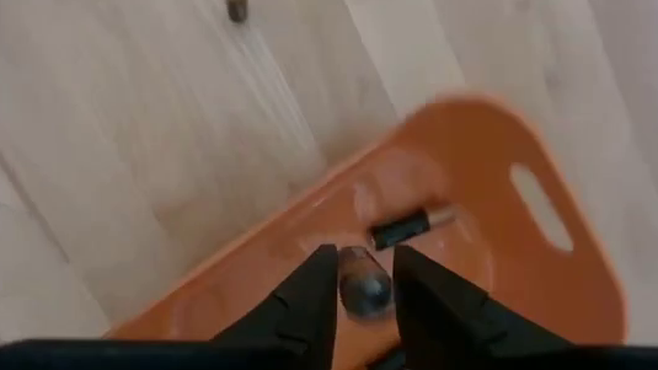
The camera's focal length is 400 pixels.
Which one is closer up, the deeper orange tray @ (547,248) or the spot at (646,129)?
The deeper orange tray @ (547,248).
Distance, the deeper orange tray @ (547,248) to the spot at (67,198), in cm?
23.0 centimetres.
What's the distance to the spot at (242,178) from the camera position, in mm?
205 millimetres.
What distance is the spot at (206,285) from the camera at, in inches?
8.1 inches.
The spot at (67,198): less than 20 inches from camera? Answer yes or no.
Yes.
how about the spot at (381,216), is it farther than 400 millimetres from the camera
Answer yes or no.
No.
